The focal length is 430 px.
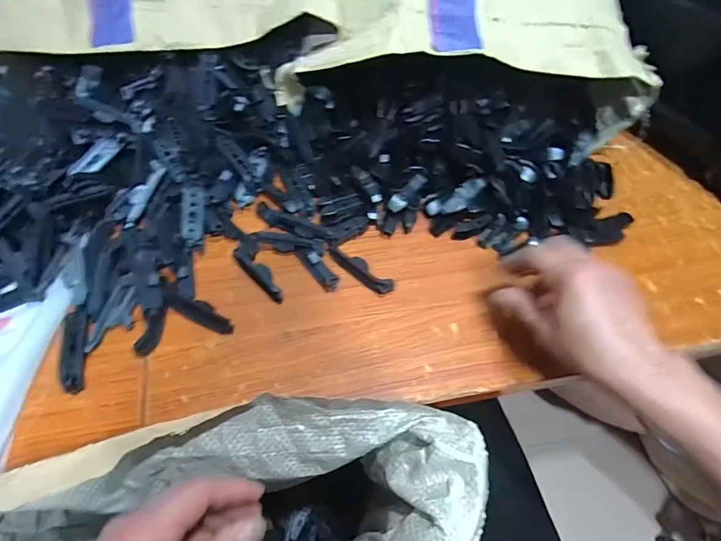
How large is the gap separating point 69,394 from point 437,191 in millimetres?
404

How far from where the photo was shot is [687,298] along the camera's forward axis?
441 millimetres

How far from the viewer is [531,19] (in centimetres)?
45.6

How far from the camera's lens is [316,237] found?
442 millimetres

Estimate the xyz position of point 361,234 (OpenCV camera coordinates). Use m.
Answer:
(0.001, -0.038, 0.460)

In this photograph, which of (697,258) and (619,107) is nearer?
(697,258)

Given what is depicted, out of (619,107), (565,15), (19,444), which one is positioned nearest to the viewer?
(19,444)

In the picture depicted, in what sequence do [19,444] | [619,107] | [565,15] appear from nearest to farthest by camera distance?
[19,444] → [565,15] → [619,107]

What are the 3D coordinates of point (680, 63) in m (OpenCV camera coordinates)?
(0.355, -0.229, 0.481)

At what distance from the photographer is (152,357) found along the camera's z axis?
381 mm

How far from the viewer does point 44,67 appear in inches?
21.18

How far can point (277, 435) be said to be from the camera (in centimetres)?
35.6

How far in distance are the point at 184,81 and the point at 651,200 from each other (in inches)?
22.10

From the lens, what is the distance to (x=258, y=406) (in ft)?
1.15

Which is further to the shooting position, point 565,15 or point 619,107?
point 619,107

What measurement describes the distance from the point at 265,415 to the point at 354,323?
0.12 meters

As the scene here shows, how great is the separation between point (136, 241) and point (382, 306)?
0.787 feet

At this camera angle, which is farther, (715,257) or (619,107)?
(619,107)

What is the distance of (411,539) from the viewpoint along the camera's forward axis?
1.048ft

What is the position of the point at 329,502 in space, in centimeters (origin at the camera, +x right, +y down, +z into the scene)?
(-4.0, 29.6, 55.3)

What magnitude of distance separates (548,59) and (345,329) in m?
0.35

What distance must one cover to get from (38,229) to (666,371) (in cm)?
52.3

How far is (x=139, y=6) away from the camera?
1.606 feet
